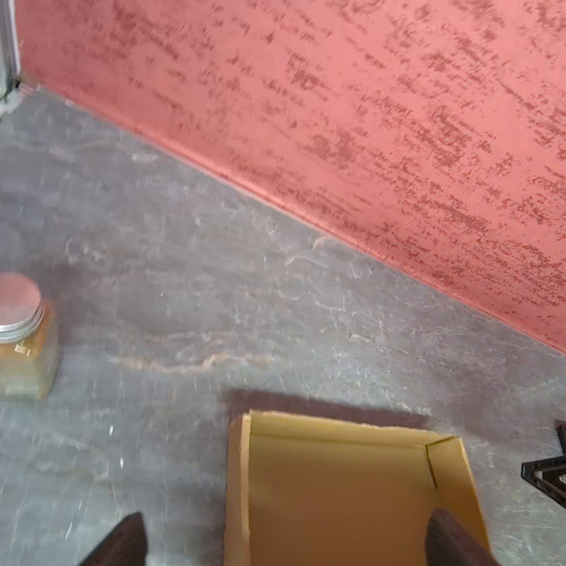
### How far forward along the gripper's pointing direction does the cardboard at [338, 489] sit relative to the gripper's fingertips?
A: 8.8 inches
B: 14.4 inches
A

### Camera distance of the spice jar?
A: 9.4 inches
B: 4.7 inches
A

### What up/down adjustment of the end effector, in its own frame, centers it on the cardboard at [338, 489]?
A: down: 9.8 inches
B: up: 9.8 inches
A

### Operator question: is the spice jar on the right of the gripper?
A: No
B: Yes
A

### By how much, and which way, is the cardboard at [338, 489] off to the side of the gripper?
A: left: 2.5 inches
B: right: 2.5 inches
B

